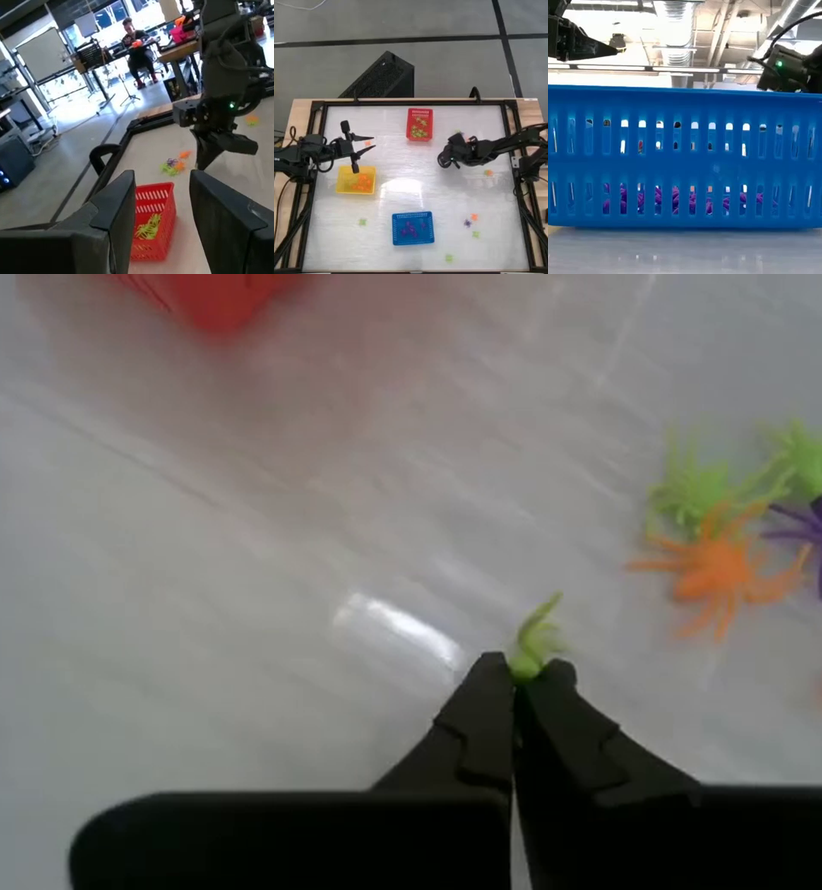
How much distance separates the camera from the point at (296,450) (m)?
0.138 metres.
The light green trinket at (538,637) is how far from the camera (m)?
0.122 metres.
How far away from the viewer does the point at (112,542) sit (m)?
0.132 metres.
